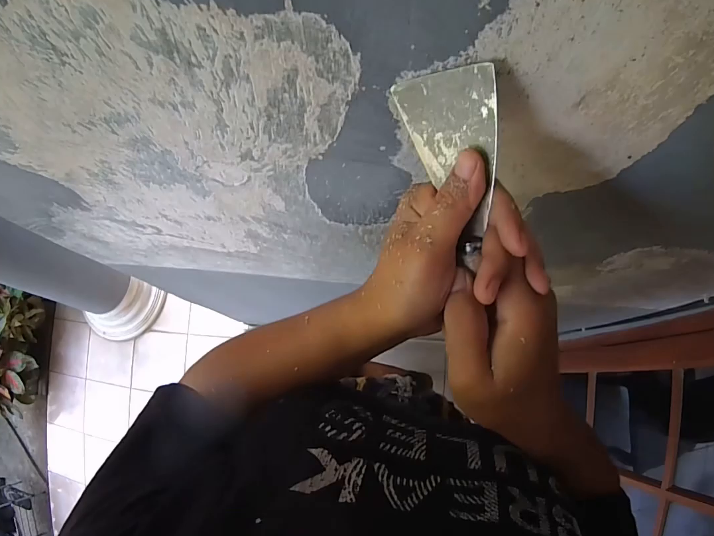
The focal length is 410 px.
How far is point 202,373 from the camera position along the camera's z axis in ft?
1.078

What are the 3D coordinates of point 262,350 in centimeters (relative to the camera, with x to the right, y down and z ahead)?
(-7.1, 6.2, 30.0)

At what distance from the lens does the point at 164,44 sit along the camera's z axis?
6.71 inches

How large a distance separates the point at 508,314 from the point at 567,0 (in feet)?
0.512

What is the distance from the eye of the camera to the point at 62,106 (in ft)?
0.686

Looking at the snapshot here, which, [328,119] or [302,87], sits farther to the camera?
[328,119]

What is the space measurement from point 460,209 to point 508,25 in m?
0.094

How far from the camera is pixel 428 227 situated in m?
0.203

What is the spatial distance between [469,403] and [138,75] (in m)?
0.267

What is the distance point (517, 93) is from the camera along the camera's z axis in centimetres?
19.9

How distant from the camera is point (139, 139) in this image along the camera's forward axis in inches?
10.43

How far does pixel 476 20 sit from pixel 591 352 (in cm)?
108.7

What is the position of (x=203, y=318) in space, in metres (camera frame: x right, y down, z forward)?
(-0.724, 0.238, 1.827)

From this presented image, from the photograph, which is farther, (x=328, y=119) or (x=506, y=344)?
(x=328, y=119)

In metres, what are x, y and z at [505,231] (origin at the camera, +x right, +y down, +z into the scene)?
(0.074, -0.019, 0.194)

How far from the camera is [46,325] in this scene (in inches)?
63.96

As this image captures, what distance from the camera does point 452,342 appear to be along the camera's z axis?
209 millimetres

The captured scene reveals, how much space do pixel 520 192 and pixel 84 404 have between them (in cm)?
210.0

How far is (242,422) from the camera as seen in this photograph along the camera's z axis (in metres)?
0.244

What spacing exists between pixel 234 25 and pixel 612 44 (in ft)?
0.595
